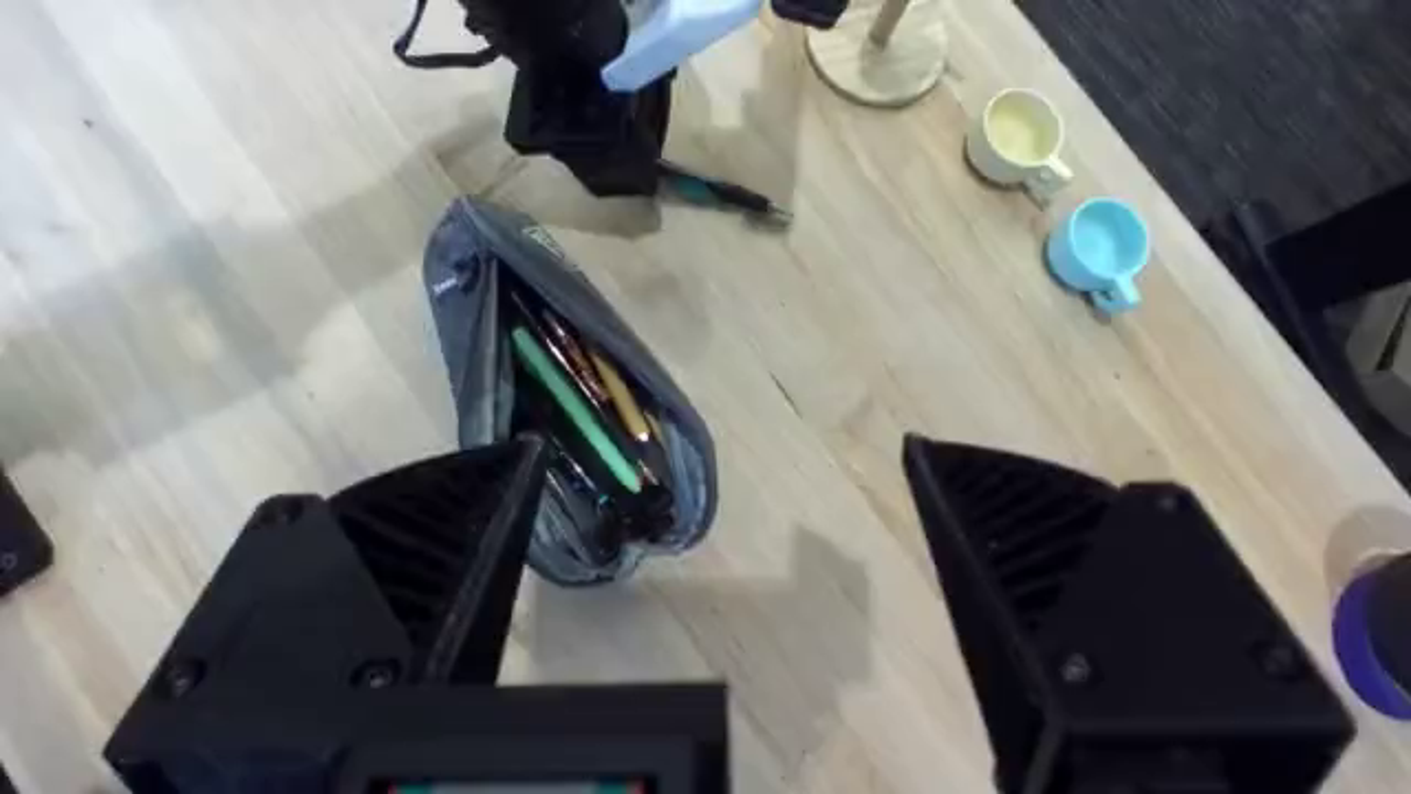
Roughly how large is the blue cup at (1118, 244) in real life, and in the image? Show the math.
Physical span ≈ 6.0 cm
Endpoints: (1075, 288), (1142, 221)
Apparent span = √((1142 − 1075)² + (288 − 221)²) = 95 px
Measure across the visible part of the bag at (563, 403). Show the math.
Physical span ≈ 21.7 cm
Endpoints: (449, 210), (651, 552)
Apparent span = √((651 − 449)² + (552 − 210)²) = 397 px
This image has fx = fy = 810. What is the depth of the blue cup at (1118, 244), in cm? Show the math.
Distance = focal length × physical span / apparent span = 810 × 6.0 / 95 = 51.2 cm
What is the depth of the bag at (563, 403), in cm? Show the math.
Distance = focal length × physical span / apparent span = 810 × 21.7 / 397 = 44.3 cm
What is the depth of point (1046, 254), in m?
0.548
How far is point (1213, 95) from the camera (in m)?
1.676
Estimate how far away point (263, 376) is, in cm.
46.3
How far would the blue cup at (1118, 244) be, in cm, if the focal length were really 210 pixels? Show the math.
Distance = focal length × physical span / apparent span = 210 × 6.0 / 95 = 13.3 cm
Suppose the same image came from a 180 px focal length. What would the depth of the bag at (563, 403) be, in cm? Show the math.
Distance = focal length × physical span / apparent span = 180 × 21.7 / 397 = 9.8 cm
